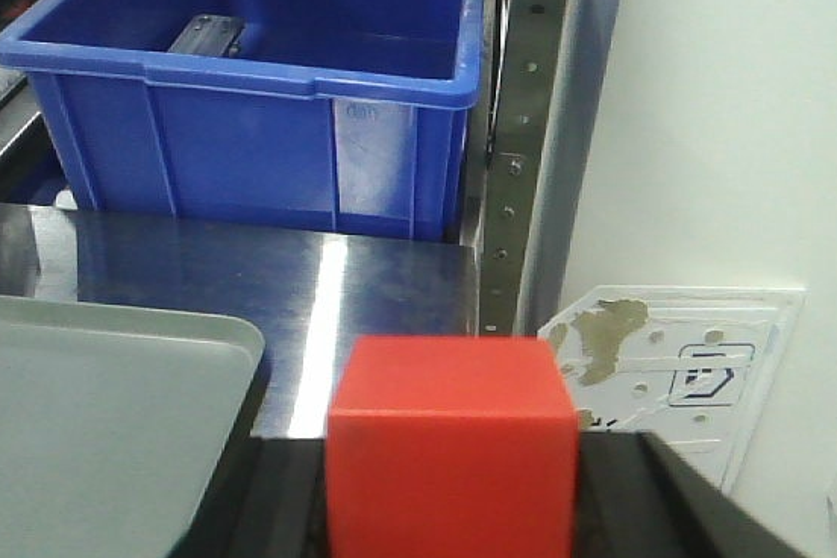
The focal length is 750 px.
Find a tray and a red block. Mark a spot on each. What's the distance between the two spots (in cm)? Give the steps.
Tray: pixel (102, 410), depth ~ 42.0 cm
Red block: pixel (452, 440), depth ~ 9.4 cm
Difference in the image plane ~ 19.9 cm
Depth difference = 42.0 - 9.4 = 32.6 cm
Total distance = sqrt(difference in the image plane**2 + depth difference**2) = sqrt(19.9**2 + 32.6**2) = 38.2 cm
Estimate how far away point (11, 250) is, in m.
0.555
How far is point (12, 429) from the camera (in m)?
0.403
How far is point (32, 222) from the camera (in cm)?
59.0
